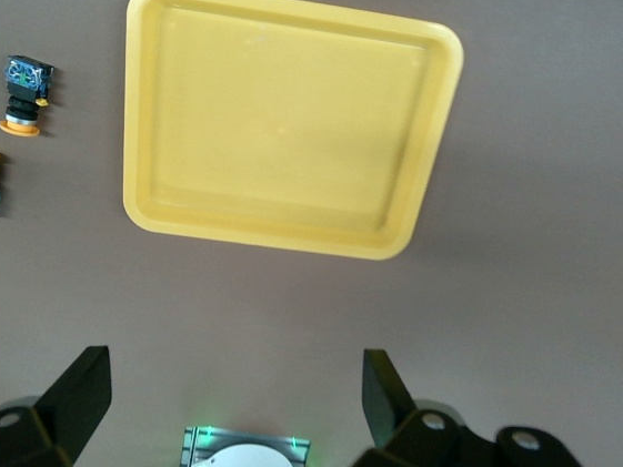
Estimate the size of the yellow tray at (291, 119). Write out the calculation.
True size: about 33.4 cm
Edge pixels: (125, 100), (437, 149)
Apparent size = sqrt((437 - 125)^2 + (149 - 100)^2) = 316 px
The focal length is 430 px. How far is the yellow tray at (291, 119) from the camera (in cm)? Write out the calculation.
Distance from the camera = focal length * true size / apparent size = 430 * 33.4 / 316 = 45.4 cm
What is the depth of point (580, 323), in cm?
58.3
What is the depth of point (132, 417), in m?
0.648
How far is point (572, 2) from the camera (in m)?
0.432
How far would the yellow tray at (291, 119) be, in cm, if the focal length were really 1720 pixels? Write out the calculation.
Distance from the camera = focal length * true size / apparent size = 1720 * 33.4 / 316 = 181.8 cm
